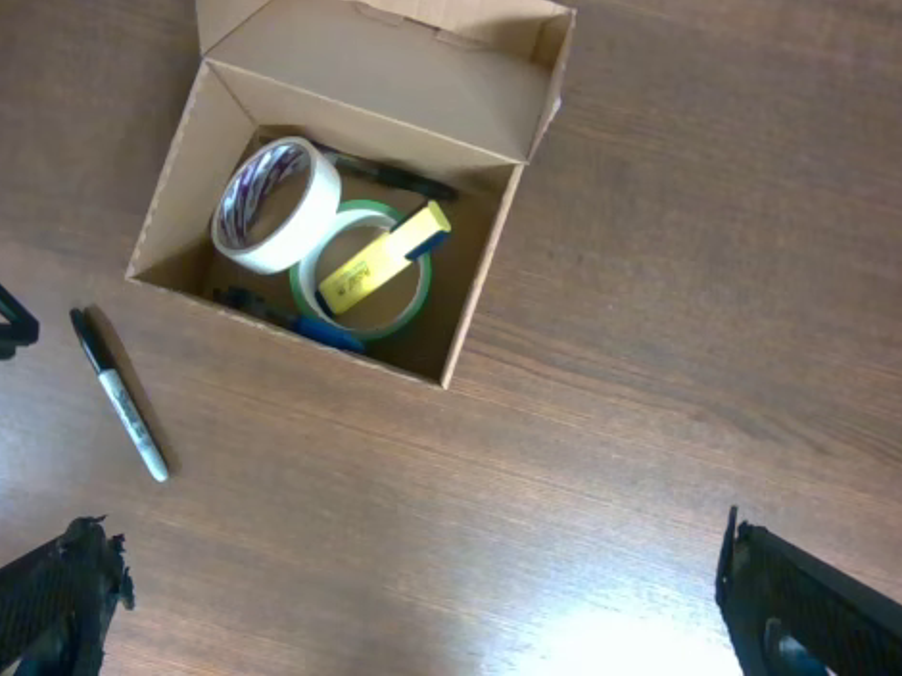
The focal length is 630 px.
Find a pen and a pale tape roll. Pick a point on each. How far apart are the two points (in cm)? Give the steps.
Pen: at (89, 337), depth ≈ 44.1 cm
Pale tape roll: at (288, 156), depth ≈ 42.2 cm
Gap in the image plane ≈ 19.1 cm
Depth gap = 44.1 - 42.2 = 1.9 cm
Total distance = √(gap in the image plane² + depth gap²) = √(19.1² + 1.9²) = 19.2 cm
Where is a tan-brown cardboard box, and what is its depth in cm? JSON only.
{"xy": [409, 72], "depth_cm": 39.0}
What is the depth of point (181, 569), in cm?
44.3
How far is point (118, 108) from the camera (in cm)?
45.2
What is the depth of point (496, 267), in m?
0.45
